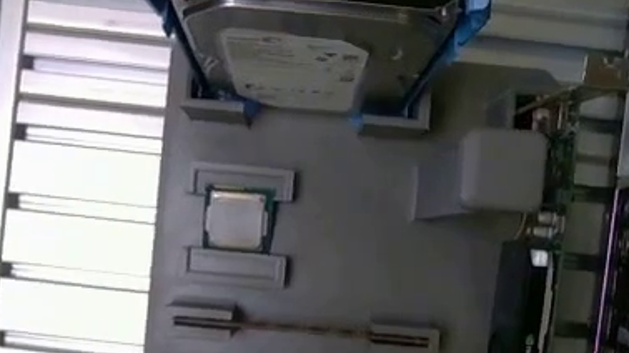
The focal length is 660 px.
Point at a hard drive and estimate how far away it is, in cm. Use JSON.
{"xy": [312, 47], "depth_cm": 25.6}
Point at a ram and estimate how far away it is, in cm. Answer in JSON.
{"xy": [303, 327], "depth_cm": 36.6}
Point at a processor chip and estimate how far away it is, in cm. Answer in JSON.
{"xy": [237, 220], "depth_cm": 35.8}
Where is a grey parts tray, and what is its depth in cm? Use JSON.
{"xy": [328, 258], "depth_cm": 36.6}
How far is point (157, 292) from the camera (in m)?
0.36
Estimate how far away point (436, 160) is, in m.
0.32
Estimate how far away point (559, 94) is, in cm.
27.1
